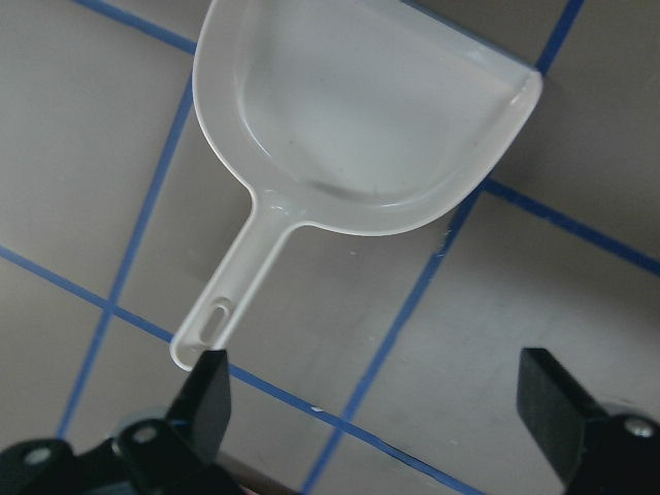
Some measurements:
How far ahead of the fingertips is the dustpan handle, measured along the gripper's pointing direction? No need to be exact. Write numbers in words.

eighteen centimetres

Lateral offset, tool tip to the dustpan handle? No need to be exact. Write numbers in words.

left by nine centimetres

